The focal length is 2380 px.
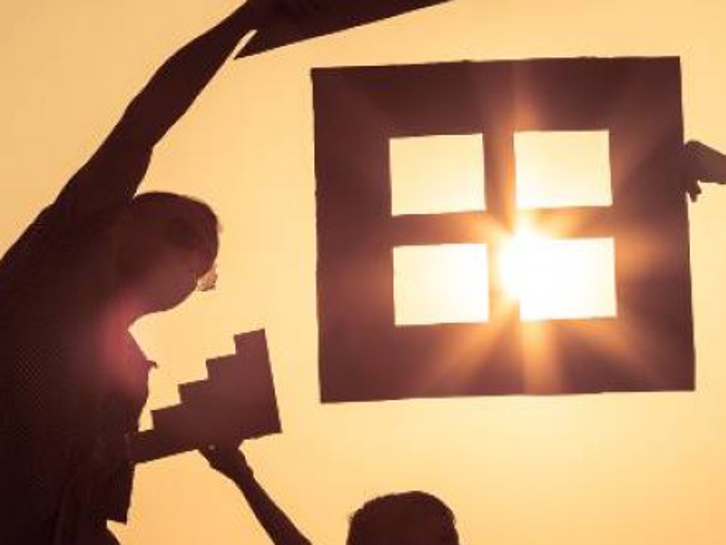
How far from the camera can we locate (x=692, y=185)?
184 inches

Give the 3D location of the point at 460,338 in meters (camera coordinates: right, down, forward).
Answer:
(0.23, 0.16, 5.69)

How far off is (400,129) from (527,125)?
32 cm

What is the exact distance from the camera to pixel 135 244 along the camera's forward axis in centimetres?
394

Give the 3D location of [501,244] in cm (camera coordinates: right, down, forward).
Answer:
(35, -7, 602)

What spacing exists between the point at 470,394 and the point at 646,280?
1.64 ft

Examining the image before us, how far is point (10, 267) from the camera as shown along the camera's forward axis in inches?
152

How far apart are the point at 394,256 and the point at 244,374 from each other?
110 cm

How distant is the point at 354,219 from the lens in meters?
5.77

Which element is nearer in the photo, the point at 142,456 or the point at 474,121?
the point at 142,456

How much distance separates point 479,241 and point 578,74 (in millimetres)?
513

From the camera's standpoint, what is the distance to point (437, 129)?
5.73m

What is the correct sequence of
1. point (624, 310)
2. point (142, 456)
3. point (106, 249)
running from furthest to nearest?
point (624, 310) → point (142, 456) → point (106, 249)

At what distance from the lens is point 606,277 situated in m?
5.72

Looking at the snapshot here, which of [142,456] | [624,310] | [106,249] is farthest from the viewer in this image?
[624,310]

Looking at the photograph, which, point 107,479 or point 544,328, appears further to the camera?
point 544,328

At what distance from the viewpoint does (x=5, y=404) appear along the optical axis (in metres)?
3.74

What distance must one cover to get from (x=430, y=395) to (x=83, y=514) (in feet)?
5.64

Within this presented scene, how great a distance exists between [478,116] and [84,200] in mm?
2009

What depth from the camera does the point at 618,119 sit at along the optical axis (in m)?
5.63

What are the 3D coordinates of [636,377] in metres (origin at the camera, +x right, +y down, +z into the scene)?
(0.65, 0.25, 5.66)

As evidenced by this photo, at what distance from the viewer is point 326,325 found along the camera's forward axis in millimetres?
5621

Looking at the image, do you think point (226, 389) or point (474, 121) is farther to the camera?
point (474, 121)
